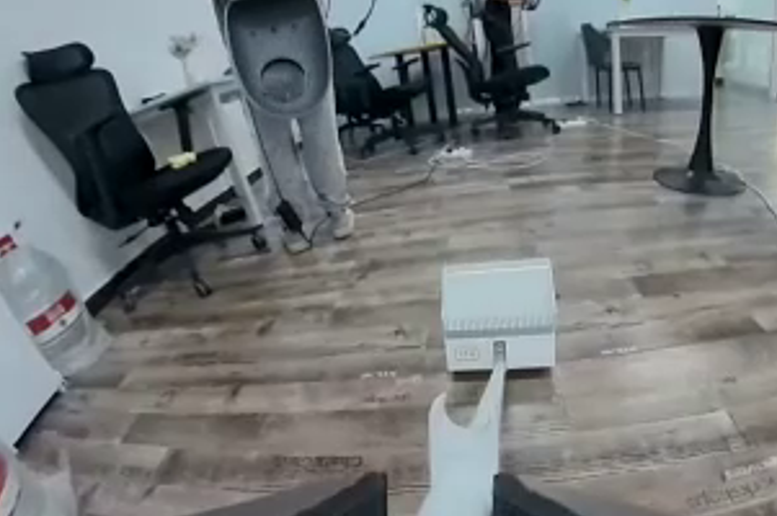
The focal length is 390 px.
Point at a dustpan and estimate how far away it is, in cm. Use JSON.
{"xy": [499, 313], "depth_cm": 73.3}
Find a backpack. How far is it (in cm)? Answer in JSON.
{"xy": [256, 6], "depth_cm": 102.3}
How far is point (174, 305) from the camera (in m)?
1.289
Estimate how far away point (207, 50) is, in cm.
215.0
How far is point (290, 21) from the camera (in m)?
1.089
